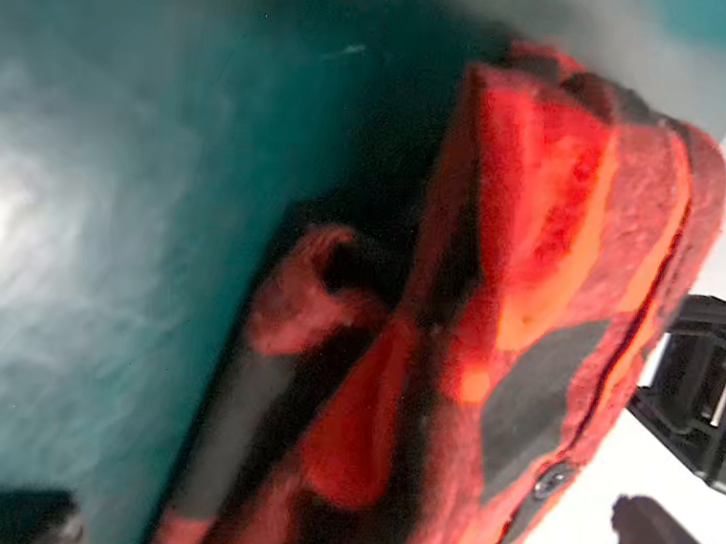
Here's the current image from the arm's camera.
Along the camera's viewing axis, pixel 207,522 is 4.5 in out.
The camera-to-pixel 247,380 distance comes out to 4.0 in.
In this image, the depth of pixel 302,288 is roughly 3.7 in.
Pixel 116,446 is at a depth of 3.8 in.
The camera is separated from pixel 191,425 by 4.3 in.
